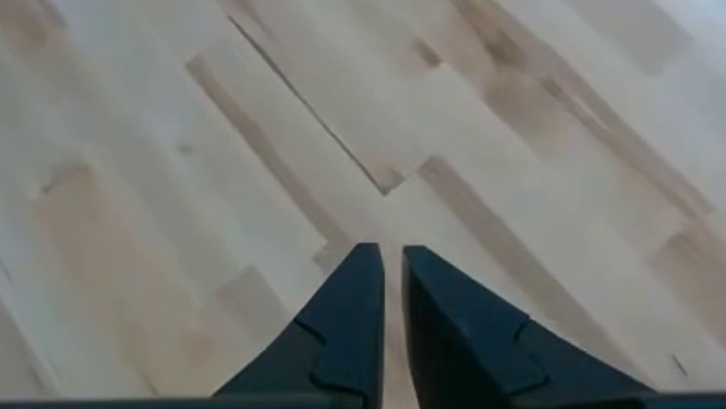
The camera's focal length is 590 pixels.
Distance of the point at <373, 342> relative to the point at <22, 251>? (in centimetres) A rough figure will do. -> About 37cm, straight-line.
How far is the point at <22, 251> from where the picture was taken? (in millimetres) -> Looks like 372mm.
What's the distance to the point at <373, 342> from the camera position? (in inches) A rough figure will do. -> It's about 3in away.
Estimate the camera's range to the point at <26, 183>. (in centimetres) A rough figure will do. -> The depth is 38cm.
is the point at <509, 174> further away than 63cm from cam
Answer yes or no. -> no
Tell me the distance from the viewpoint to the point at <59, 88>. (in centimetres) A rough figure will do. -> Close to 39cm.
